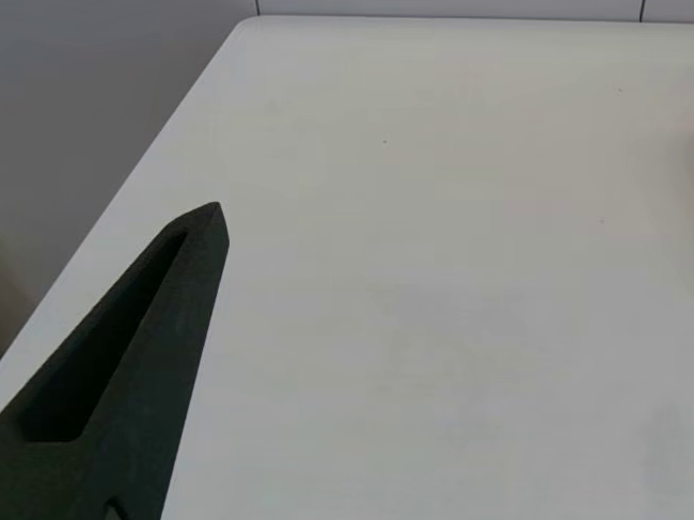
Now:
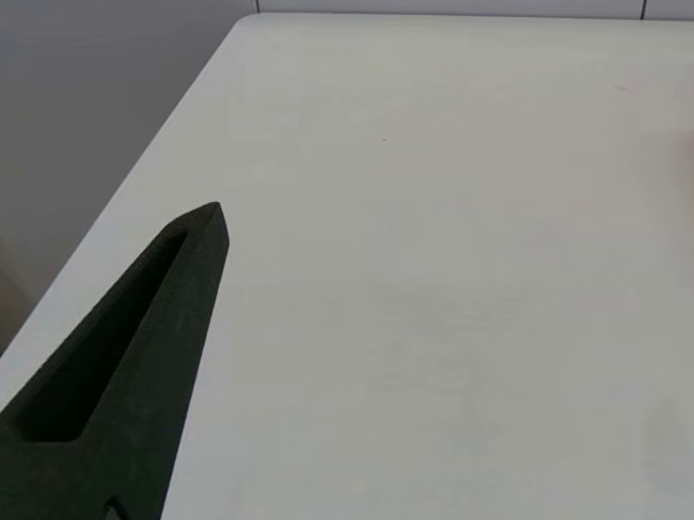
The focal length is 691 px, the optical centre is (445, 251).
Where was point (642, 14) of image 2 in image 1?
[640, 16]
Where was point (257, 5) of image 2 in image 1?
[257, 8]
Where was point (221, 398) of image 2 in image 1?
[221, 399]
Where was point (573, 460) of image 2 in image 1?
[572, 460]
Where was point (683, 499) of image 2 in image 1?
[681, 498]
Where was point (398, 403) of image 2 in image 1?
[397, 403]
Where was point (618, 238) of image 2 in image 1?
[616, 239]
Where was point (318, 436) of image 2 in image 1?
[318, 436]
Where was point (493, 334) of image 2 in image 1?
[492, 335]
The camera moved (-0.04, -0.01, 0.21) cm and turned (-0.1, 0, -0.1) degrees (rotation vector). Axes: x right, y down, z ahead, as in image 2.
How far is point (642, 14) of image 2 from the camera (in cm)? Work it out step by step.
In image 1: (640, 16)
Lens distortion: small
Corrected for the turn = (640, 16) rotated by (0.1, 0, 0.1) degrees = (641, 15)
Parallax in x = 641 - 642 = -1 px, too small to triangulate
Estimated depth: about 70.5 cm
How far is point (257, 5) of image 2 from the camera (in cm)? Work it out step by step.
In image 1: (257, 8)
Lens distortion: small
Corrected for the turn = (257, 8) rotated by (0.1, 0, 0.1) degrees = (257, 6)
Parallax in y = 6 - 5 = 1 px, too small to triangulate
Estimated depth: about 70.8 cm
